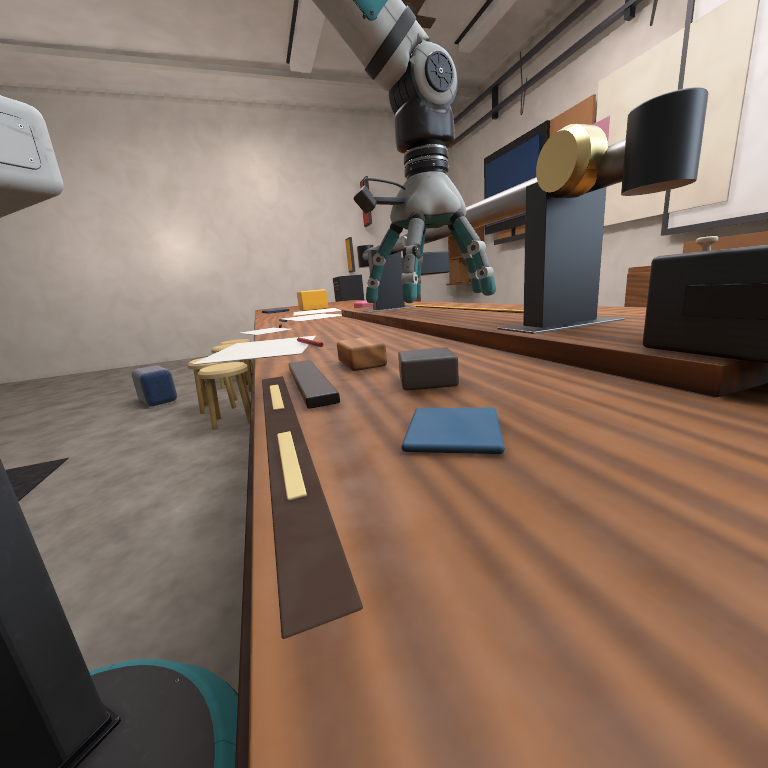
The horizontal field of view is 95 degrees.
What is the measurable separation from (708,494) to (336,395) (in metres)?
0.41

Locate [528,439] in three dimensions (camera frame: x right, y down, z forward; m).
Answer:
(0.148, 0.057, 0.359)

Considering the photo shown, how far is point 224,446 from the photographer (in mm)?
2363

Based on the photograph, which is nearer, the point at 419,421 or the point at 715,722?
the point at 715,722

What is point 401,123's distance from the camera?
1.460ft

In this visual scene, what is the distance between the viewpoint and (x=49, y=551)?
1.47m

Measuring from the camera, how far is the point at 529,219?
751 millimetres

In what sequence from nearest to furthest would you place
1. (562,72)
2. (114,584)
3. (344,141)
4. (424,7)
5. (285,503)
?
(285,503), (114,584), (424,7), (562,72), (344,141)

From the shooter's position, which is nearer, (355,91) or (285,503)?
(285,503)

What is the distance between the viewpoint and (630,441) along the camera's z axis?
336 mm

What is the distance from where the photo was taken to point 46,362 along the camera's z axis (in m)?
5.60

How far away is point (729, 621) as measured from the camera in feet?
0.54

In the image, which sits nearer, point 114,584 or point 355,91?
point 114,584

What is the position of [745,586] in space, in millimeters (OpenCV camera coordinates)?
(185, 103, 179)

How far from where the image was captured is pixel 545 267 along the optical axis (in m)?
0.74

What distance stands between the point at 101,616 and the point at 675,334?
5.496 feet

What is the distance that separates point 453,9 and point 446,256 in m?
4.87

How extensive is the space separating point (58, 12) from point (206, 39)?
1.42 meters

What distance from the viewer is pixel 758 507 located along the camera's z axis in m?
0.23

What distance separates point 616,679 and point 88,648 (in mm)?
1460

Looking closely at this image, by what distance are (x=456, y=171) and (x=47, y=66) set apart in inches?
246.17

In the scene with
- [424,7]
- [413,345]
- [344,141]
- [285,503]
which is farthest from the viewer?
[344,141]

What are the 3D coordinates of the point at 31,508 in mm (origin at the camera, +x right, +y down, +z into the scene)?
(-1819, 642, 1812)
